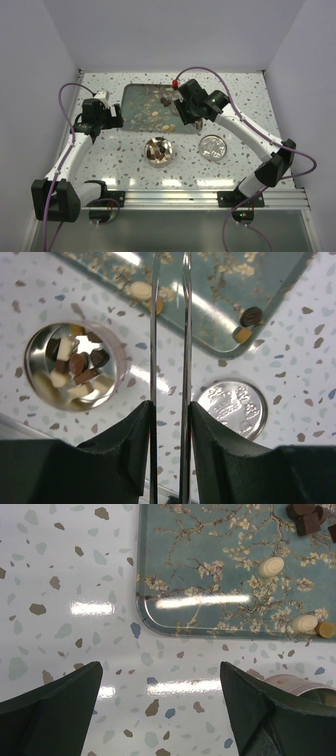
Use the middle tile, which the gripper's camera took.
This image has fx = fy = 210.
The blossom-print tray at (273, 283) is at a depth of 12.7in.
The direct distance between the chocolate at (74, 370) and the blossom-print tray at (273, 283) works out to 13.5in.
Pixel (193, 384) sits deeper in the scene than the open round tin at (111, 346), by 3.1in.
